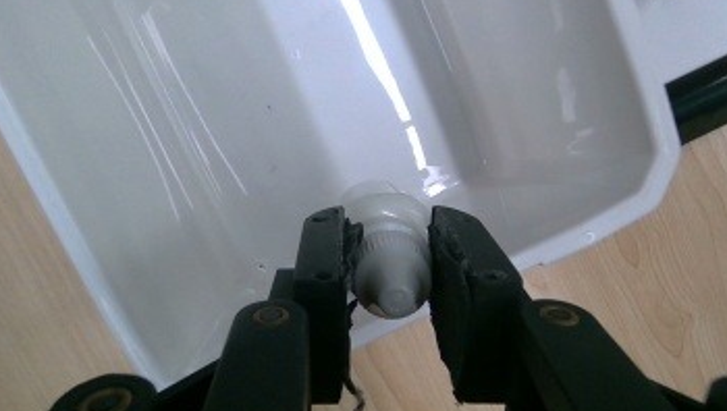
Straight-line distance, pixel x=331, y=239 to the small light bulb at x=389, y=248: 1.3 centimeters.
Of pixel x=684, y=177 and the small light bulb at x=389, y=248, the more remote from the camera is pixel x=684, y=177.
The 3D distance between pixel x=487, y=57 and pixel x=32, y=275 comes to 28.5 centimeters.
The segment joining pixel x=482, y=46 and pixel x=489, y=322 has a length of 20.4 centimeters.
